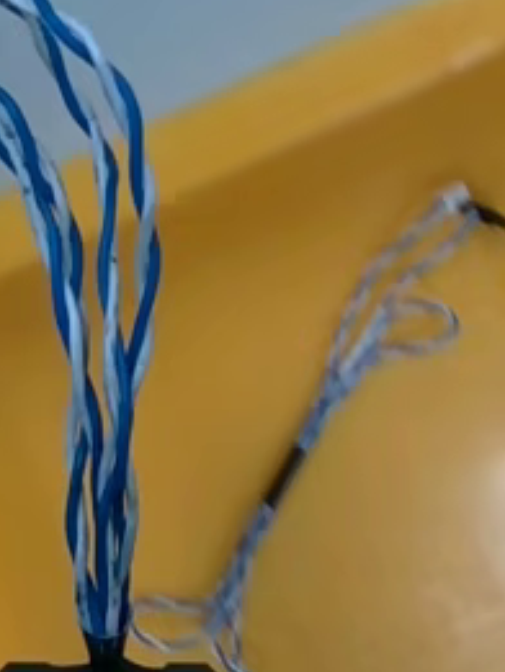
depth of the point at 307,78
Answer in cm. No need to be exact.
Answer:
Approximately 21 cm.
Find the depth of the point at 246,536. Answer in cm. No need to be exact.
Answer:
31 cm from the camera.
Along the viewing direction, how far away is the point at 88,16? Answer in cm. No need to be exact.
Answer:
The depth is 27 cm.
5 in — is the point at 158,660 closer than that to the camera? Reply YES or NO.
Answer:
NO
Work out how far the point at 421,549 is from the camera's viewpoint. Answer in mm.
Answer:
312 mm from the camera.
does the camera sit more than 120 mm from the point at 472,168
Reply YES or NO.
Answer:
YES
